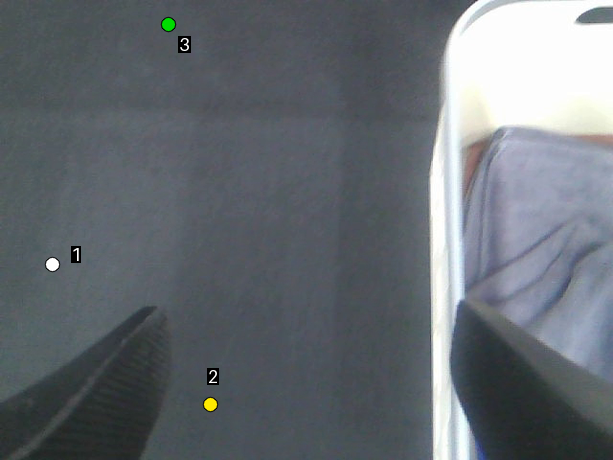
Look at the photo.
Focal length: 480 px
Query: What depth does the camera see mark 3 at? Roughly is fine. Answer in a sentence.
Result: Relative to the camera, mark 3 sits at a depth of 55cm.
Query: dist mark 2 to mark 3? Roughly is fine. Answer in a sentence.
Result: Between mark 2 and mark 3, the distance is 41cm.
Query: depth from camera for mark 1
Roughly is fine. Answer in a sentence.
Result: The camera is separated from mark 1 by 49cm.
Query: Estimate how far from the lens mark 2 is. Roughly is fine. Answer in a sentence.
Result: From the lens, mark 2 is about 44cm away.
